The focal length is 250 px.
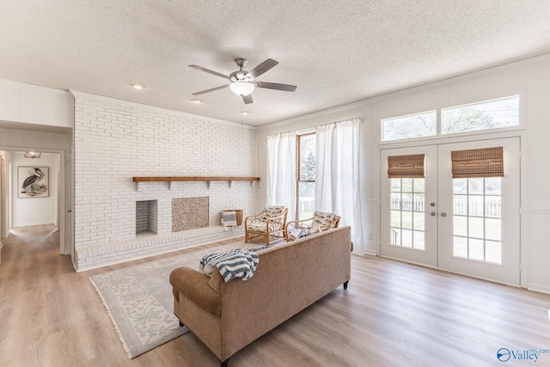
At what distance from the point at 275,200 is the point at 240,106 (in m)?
2.55

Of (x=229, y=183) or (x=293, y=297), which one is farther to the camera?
(x=229, y=183)

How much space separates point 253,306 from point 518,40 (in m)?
3.87

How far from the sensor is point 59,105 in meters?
4.11

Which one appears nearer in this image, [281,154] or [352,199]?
[352,199]

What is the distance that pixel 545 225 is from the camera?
3074mm

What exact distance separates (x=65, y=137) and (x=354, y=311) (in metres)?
6.10

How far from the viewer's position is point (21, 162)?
750 centimetres

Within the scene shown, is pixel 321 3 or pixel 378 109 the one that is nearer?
pixel 321 3

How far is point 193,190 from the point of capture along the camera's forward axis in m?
5.64

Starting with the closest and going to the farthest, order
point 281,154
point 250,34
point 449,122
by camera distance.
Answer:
point 250,34 → point 449,122 → point 281,154

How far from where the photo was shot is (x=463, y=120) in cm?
369

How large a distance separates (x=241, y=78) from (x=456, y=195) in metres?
3.57

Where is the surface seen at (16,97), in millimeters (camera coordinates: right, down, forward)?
(-3923, -1305, 3740)

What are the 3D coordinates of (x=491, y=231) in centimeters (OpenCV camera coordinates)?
(305, 68, 346)

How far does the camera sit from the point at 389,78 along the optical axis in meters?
3.66

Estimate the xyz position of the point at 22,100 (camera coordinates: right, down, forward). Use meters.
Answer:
(-3.88, -1.27, 3.79)

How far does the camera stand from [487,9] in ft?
7.12

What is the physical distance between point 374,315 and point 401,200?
7.74 ft

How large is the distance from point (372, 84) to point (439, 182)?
1.88 m

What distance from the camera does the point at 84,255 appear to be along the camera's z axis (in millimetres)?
3904

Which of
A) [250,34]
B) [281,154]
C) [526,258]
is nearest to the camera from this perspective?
[250,34]

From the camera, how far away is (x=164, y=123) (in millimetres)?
5188
